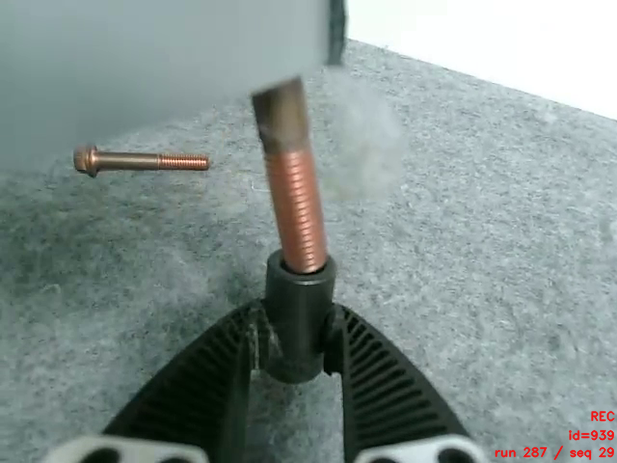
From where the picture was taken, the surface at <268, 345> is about twelve centimetres away.
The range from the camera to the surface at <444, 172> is twenty-nine centimetres.
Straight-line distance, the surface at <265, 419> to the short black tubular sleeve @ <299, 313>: seven centimetres.
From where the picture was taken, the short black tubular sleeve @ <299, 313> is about eleven centimetres away.
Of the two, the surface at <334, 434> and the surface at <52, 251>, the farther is the surface at <52, 251>.
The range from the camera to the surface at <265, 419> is seventeen centimetres.
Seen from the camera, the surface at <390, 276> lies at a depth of twenty-two centimetres.
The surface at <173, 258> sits twenty-two centimetres from the camera.
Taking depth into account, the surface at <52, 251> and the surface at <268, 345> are fifteen centimetres apart.
